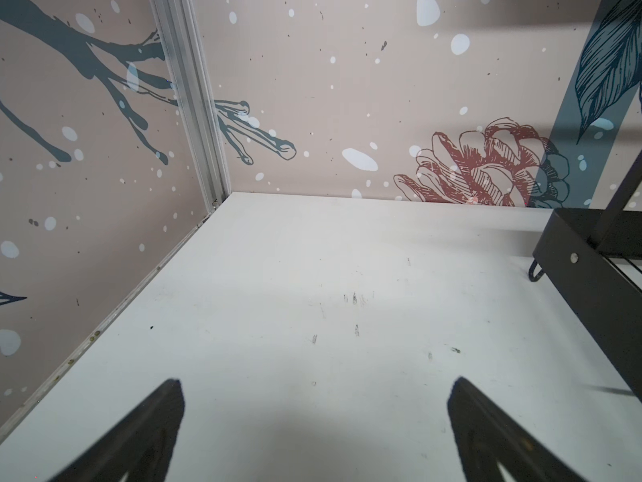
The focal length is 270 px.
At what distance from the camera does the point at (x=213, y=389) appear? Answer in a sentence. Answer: Its depth is about 21.2 centimetres.
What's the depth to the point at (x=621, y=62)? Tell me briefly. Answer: About 35.9 centimetres.
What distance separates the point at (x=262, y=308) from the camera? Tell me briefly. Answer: Roughly 27.5 centimetres from the viewpoint.
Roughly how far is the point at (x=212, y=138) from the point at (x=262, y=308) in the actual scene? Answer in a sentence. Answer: They're about 33.4 centimetres apart.
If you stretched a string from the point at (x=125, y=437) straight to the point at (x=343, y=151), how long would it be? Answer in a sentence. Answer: It comes to 45.1 centimetres.
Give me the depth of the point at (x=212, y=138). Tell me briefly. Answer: About 47.2 centimetres.
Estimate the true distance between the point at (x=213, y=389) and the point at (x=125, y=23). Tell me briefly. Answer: Looks like 40.9 centimetres.
